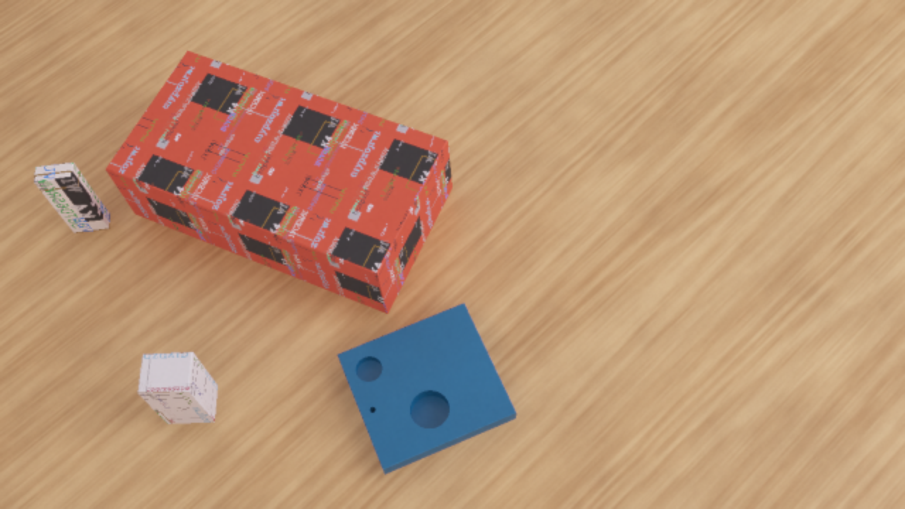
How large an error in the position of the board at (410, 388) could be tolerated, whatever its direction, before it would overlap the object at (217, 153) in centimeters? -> Around 1.8 cm
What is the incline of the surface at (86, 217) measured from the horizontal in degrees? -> Around 90 degrees
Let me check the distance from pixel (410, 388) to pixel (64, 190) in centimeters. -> Around 27.1 cm
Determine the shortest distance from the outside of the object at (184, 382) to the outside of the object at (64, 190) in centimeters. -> Around 13.7 cm
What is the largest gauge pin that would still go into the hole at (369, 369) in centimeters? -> Around 1.8 cm
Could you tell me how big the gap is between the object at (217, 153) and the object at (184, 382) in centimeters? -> Around 9.1 cm
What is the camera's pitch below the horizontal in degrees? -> Around 63 degrees
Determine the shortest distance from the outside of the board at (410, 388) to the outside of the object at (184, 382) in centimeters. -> Around 8.2 cm
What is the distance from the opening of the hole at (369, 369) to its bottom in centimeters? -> Around 0.7 cm
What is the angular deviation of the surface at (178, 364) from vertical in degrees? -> Around 90 degrees
